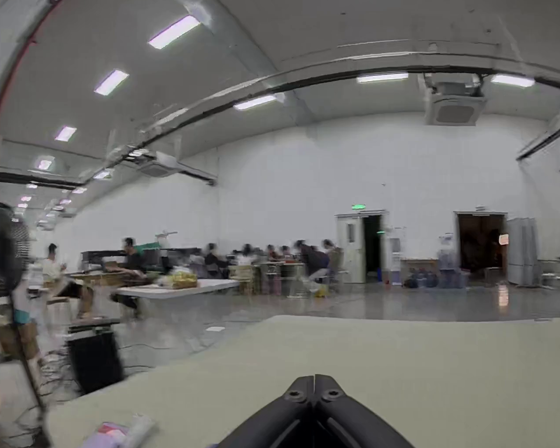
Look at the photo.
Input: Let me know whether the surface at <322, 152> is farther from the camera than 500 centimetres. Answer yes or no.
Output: yes
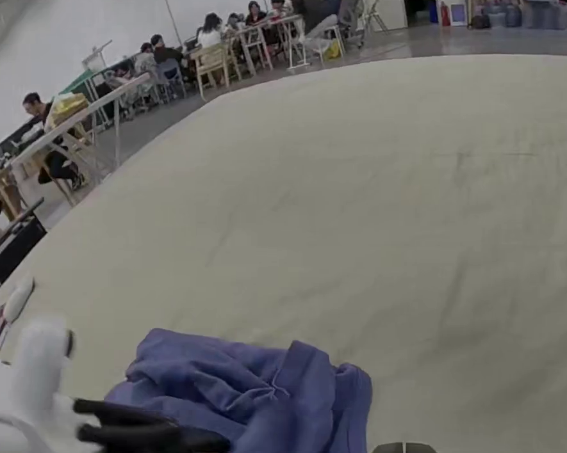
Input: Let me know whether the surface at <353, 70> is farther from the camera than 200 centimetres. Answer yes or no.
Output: no
